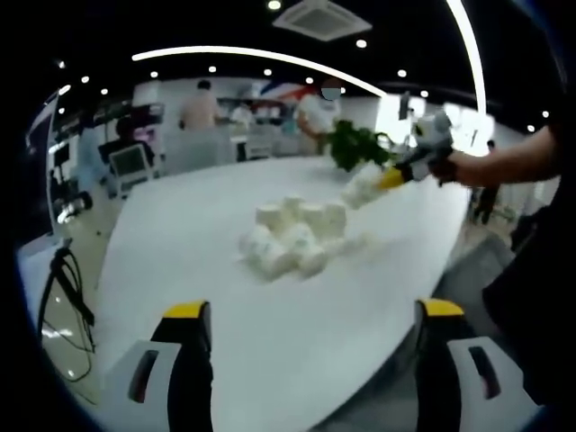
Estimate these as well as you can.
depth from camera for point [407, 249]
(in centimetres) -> 44.0 centimetres.
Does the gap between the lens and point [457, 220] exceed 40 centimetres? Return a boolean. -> True
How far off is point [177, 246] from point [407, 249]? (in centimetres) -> It's about 56.3 centimetres.
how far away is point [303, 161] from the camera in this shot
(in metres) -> The depth is 1.299 metres.
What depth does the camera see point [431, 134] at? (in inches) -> Somewhere near 10.3 inches.
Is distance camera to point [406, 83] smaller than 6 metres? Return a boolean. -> True
